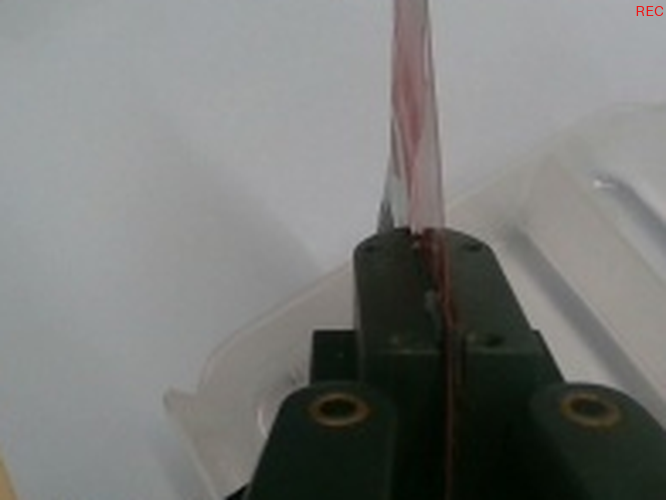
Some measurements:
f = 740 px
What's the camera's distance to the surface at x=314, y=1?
421mm
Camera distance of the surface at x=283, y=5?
423mm
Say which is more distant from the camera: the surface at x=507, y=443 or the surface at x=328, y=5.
The surface at x=328, y=5
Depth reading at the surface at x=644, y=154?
360mm
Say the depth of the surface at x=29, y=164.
397mm
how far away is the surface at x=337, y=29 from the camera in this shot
412mm
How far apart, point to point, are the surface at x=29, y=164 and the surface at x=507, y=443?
371mm
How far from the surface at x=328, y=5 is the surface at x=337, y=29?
18mm
